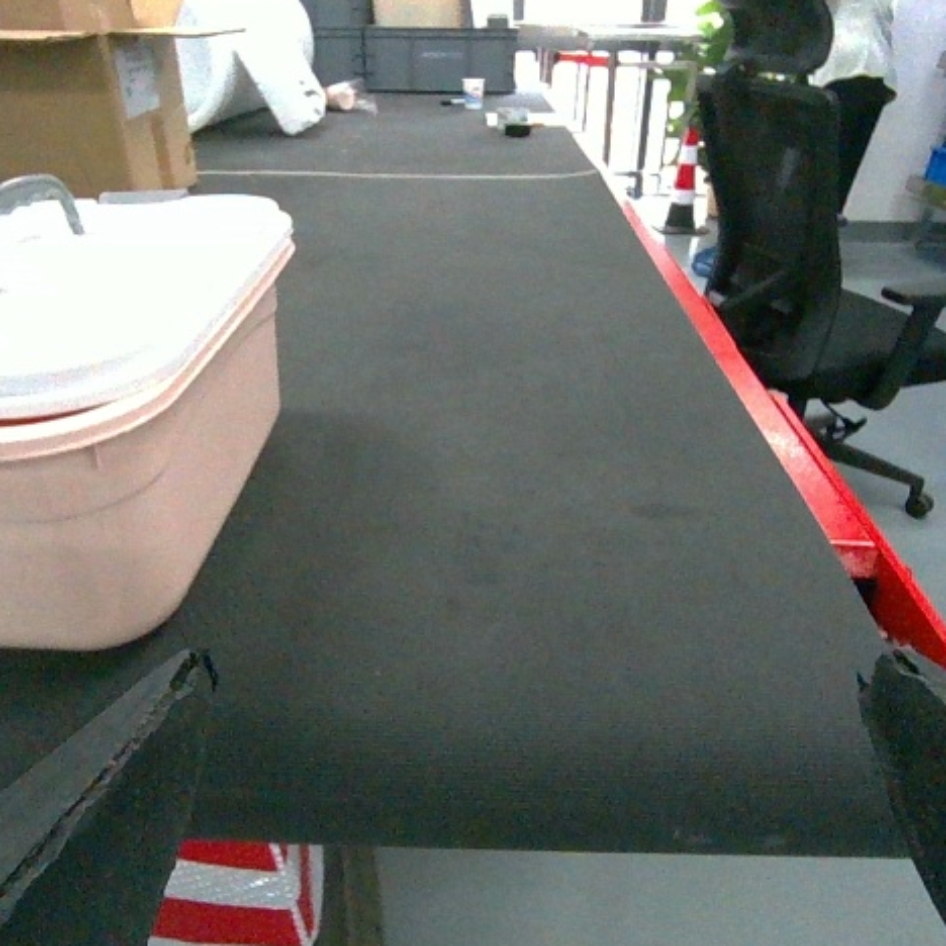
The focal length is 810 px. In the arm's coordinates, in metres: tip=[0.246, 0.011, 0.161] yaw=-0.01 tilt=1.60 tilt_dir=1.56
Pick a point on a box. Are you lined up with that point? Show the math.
Box: at (21, 514)
Going straight down, the gripper lands: below the picture
Offset right in the picture ≈ -0.199 m
Offset up in the picture ≈ 0.216 m
Picture right, in the arm's axes = (cos(yaw), sin(yaw)) = (cos(-0.01), sin(-0.01)) = (1.000, -0.010)
Picture up, in the arm's axes = (-sin(yaw), cos(yaw)) = (0.010, 1.000)
Move = offset right · picture right + offset up · picture up = -0.199 · (1.000, -0.010) + 0.216 · (0.010, 1.000) = (-0.197, 0.218) m
New position = tip + move = (0.246, 0.011) + (-0.197, 0.218) = (0.049, 0.229) m
Distance to move = √((-0.197)² + 0.218²) = 0.294 m
Lined up (within 0.02 m)? 0.294 ≥ 0.02, so no
